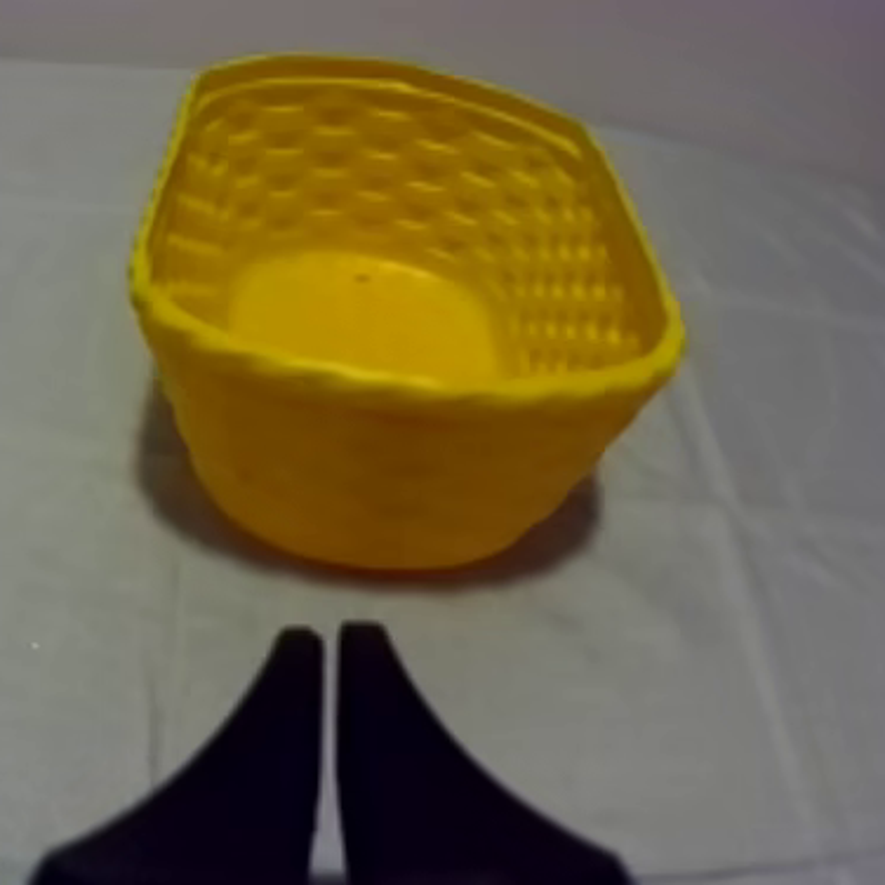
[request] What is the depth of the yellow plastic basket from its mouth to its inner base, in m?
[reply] 0.100
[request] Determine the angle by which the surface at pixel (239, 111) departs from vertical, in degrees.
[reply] 4
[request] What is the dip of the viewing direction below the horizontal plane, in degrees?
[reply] 44
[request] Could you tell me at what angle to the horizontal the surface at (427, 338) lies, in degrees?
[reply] 2
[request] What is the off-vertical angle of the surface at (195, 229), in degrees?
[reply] 14
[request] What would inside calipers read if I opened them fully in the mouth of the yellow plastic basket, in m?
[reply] 0.213
